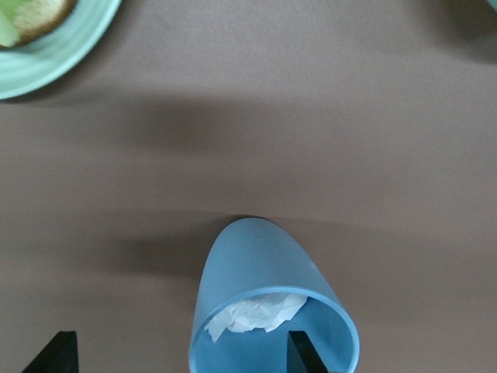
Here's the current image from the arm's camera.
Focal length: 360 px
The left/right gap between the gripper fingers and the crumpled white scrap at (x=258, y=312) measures 1.7 inches to the right.
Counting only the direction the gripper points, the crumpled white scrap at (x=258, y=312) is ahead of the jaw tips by 2.2 inches.
